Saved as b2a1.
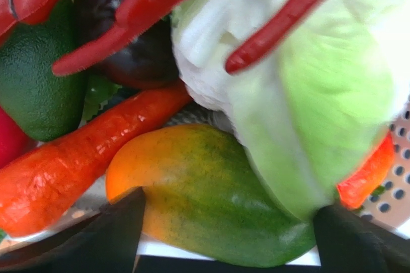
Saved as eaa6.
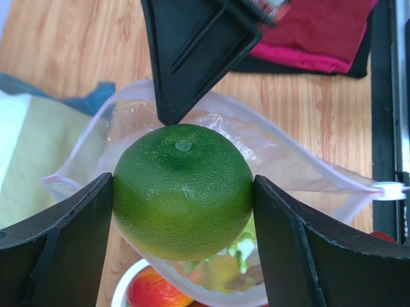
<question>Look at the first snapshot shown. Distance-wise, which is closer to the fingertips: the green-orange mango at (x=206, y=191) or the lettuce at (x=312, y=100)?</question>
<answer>green-orange mango</answer>
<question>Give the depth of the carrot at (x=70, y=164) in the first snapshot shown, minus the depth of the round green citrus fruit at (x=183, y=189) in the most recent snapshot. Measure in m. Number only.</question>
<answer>0.034</answer>
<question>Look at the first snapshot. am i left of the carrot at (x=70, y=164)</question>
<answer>no</answer>
